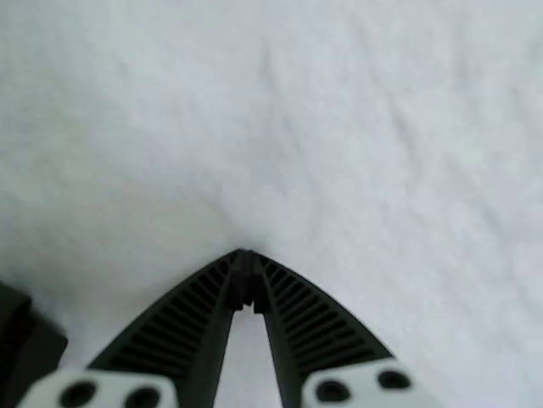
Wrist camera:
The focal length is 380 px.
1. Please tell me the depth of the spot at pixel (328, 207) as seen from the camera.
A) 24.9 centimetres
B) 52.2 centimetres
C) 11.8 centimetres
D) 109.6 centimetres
C
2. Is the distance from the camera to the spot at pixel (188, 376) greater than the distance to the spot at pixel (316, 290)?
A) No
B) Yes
A
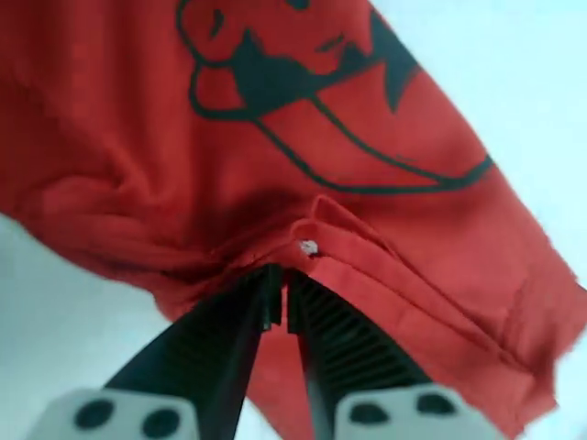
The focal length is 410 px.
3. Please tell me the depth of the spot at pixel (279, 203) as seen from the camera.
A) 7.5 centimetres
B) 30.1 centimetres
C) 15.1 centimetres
C
